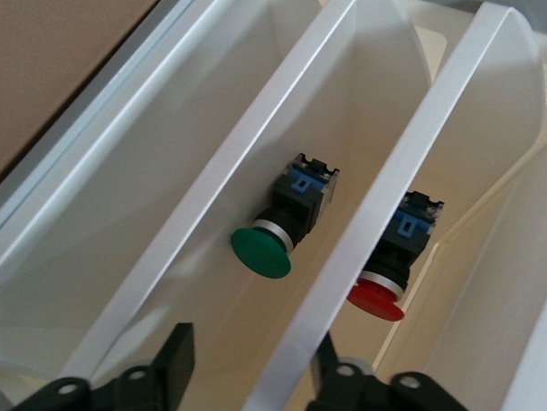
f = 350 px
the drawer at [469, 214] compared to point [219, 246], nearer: point [219, 246]
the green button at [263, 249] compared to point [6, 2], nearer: point [6, 2]
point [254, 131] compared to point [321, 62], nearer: point [254, 131]
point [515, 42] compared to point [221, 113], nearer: point [515, 42]
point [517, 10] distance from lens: 0.160 meters
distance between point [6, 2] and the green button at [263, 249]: 0.152 meters
